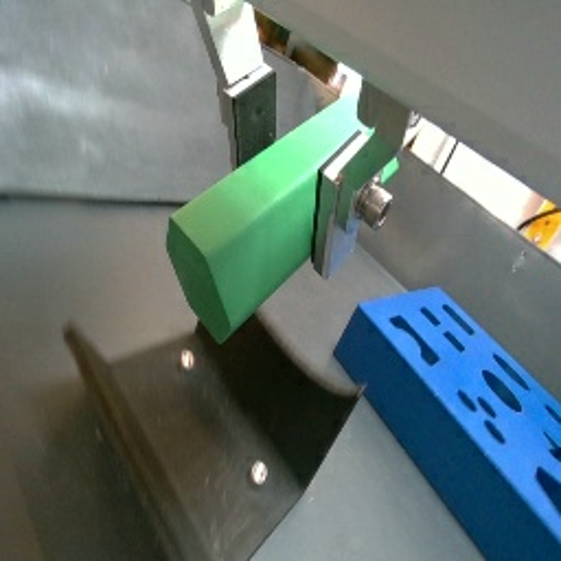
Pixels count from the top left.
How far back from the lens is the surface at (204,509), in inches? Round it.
That's 7 inches.
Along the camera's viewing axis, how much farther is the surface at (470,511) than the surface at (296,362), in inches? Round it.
That's about 2 inches.
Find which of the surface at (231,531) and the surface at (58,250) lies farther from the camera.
The farther one is the surface at (58,250).
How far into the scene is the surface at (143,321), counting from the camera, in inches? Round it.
Roughly 10 inches from the viewpoint.
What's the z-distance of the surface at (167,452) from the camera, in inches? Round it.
It's about 8 inches away.
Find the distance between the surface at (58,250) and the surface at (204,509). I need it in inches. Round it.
Close to 7 inches.
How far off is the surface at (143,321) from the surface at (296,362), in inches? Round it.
Best guess: 5 inches.
